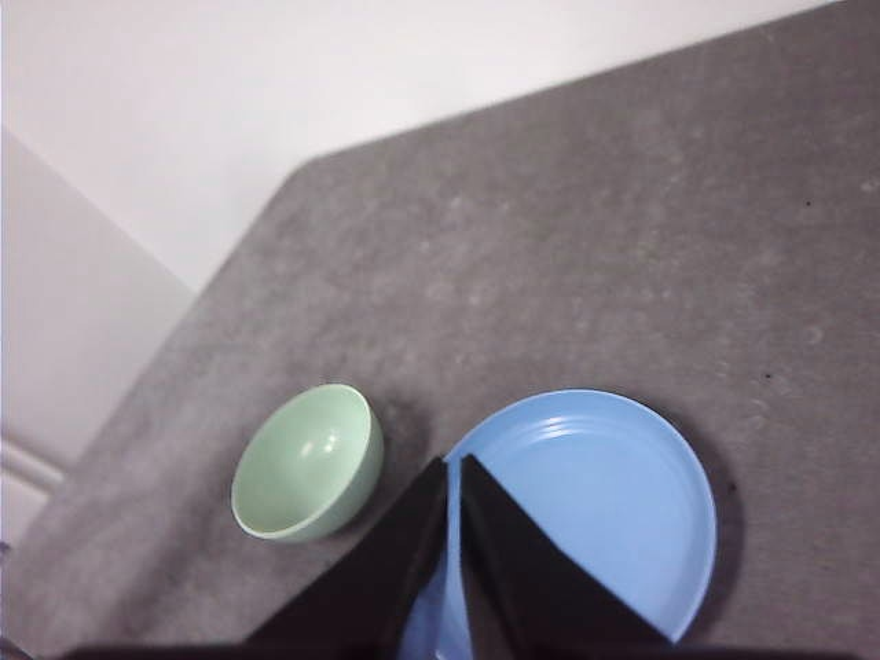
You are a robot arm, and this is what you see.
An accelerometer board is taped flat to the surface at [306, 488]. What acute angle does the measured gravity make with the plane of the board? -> Approximately 59°
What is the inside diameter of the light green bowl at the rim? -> Approximately 4.9 inches
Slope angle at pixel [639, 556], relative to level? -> Approximately 5°
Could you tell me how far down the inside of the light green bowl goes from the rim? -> Approximately 2.0 inches
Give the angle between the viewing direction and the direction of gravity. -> Approximately 52°
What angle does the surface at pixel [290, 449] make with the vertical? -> Approximately 34°
